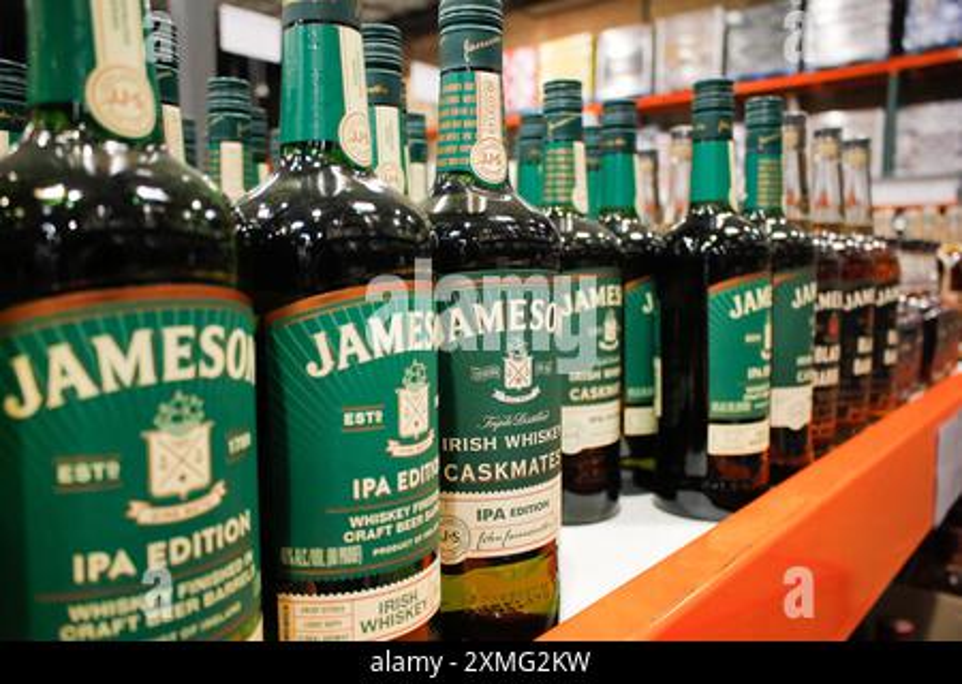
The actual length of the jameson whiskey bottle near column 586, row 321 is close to 28.6 cm.
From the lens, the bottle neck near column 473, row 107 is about 63.4 cm away.
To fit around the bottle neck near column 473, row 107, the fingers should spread 3.3 cm.
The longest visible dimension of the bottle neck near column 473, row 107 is 8.2 cm.
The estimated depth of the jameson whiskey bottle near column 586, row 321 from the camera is 79.1 cm.
